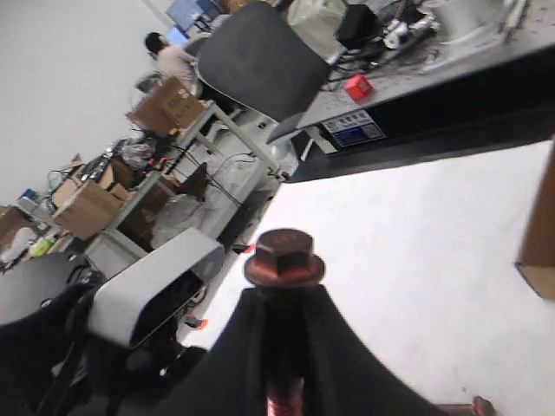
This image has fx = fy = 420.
The copper hex-head bolt at <284, 258> sits 94 millimeters from the camera.
The spot at <134, 240> has a depth from the camera of 2678 millimeters.
In this photo, of the spot at <532, 78> and the spot at <12, 31>, the one closer to the camera is the spot at <532, 78>.
Of the spot at <351, 217> and the spot at <122, 350>, the more distant from the viewpoint is the spot at <351, 217>.
Given the spot at <412, 216> and the spot at <26, 232>, the farther one from the lens is the spot at <26, 232>.
